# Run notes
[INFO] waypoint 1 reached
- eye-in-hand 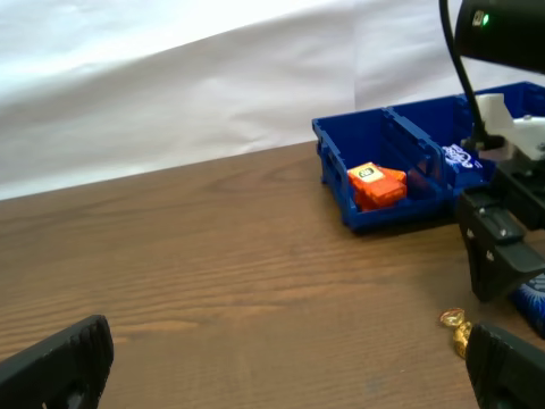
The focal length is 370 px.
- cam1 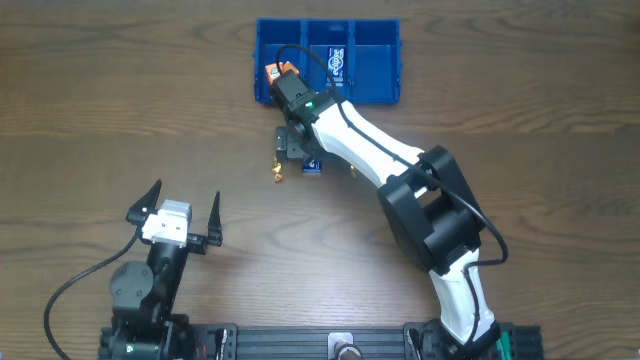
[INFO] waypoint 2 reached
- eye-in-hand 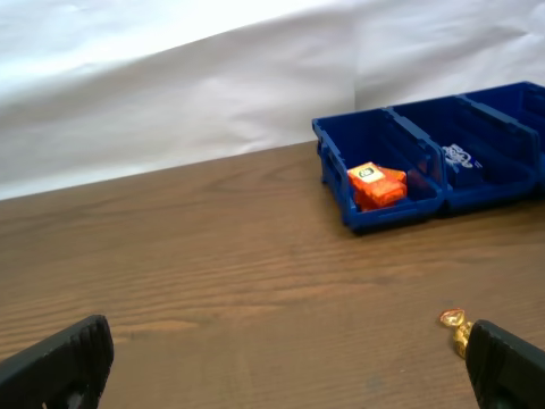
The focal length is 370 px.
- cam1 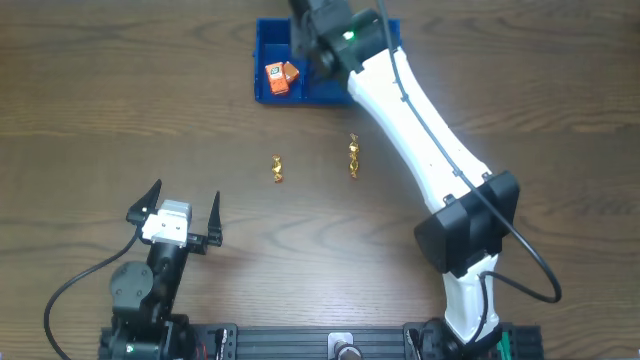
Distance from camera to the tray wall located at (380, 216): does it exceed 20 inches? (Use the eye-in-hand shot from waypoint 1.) No.
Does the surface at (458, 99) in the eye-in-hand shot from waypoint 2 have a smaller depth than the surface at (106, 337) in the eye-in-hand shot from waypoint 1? No.
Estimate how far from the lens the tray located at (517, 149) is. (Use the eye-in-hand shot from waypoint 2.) 15.0 inches.
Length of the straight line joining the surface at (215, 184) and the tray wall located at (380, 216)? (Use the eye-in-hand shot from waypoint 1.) 10.4 inches.
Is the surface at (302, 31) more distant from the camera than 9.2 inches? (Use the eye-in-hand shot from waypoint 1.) Yes.
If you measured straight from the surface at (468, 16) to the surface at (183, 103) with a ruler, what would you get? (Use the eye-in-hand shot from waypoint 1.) 17.9 inches.
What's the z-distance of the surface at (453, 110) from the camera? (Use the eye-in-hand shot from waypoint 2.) 18.9 inches.
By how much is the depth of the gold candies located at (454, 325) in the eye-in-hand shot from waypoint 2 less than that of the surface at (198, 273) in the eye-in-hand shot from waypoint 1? 4.2 inches.
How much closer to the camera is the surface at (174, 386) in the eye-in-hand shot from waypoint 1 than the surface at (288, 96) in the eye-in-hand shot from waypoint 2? 12.1 inches.
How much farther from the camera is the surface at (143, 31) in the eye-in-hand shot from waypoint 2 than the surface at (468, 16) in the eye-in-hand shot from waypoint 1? 12.7 inches.
